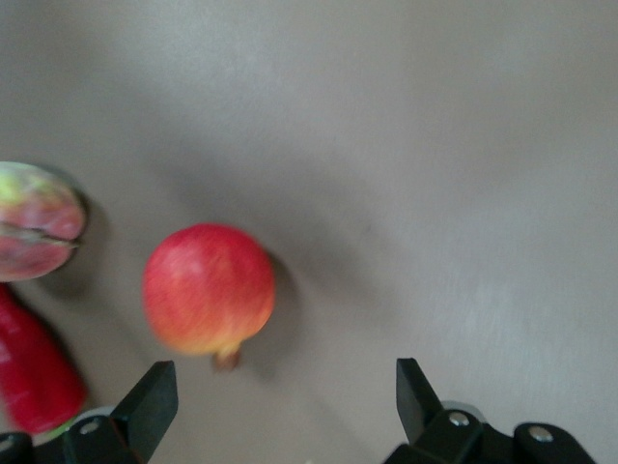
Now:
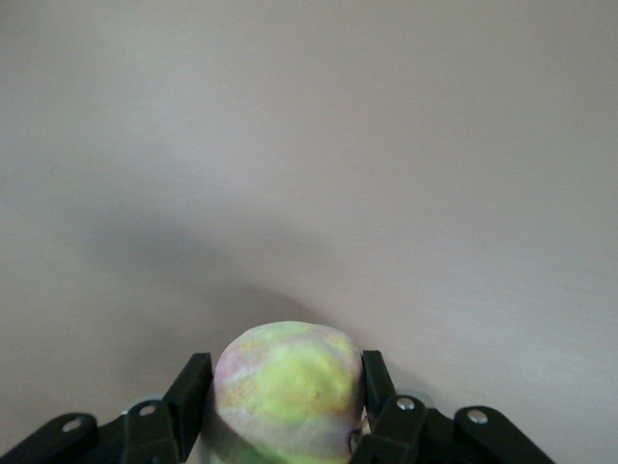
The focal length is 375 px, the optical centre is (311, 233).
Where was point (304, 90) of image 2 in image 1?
[203, 14]
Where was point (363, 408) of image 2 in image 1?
moved
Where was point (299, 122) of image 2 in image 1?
[193, 42]
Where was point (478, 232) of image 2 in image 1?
[305, 163]
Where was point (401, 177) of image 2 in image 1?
[259, 105]
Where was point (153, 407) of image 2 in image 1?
on the gripper
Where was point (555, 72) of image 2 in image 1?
[410, 40]
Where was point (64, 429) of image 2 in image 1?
on the gripper
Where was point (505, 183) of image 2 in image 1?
[339, 127]
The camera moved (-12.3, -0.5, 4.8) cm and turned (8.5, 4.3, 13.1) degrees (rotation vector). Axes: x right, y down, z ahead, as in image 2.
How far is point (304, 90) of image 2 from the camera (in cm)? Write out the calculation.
Same point in image 1: (203, 14)
Lens distortion: small
Corrected for the turn = (203, 14) rotated by (-8.5, -4.3, -13.1) degrees = (141, 109)
Parallax in x = 141 - 304 = -163 px
Pixels from centre = 141 - 311 = -170 px
Depth = (focal length · move right - pixels from centre · move ahead) / parallax = (375 · (-12.3) - (-170) · 4.8) / (-163) = (-4612.5 - (-816)) / (-163) = -3796.5 / (-163) = 23.3 cm
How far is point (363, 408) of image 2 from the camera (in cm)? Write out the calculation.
Same point in image 1: it moved, so can't triangulate
Depth by eye ≈ 13.6 cm
